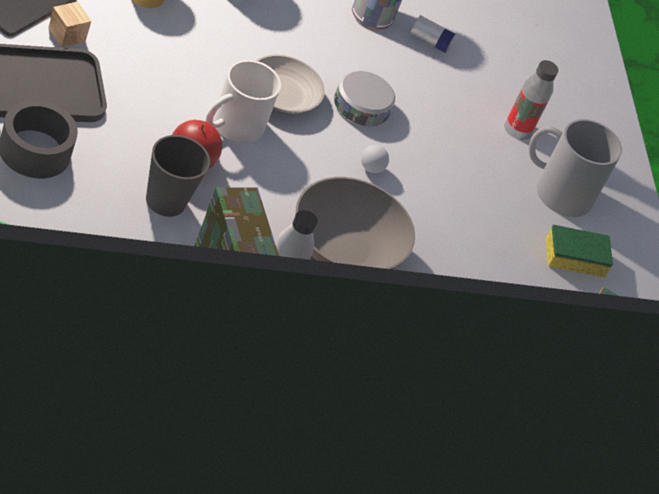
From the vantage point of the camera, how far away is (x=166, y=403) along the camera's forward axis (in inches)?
95.15

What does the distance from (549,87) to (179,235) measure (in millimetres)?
612

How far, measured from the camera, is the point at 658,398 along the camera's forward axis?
2.498m

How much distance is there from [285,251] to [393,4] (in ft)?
1.995

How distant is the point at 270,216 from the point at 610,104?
64.6cm

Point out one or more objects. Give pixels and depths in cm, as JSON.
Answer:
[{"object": "can", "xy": [364, 98], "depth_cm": 315.6}, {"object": "ball", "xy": [375, 159], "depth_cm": 308.3}]

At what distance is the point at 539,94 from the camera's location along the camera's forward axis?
318.0cm

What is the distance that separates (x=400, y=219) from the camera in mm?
3013

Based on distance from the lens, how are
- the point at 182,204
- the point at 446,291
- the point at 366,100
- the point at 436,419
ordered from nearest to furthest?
the point at 446,291 → the point at 436,419 → the point at 182,204 → the point at 366,100

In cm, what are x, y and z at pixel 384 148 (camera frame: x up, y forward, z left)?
(13.8, 309.7, -7.7)

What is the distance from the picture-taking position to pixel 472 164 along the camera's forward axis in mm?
3183

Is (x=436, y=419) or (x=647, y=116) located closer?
(x=436, y=419)

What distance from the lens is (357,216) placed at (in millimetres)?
3032

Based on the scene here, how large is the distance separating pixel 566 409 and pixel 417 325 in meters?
0.247

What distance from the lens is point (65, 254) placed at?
2213 mm

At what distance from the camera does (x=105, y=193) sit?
294.0 centimetres

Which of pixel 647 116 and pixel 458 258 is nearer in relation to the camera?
pixel 458 258

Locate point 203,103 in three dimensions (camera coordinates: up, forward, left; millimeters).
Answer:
(202, 3106, 178)
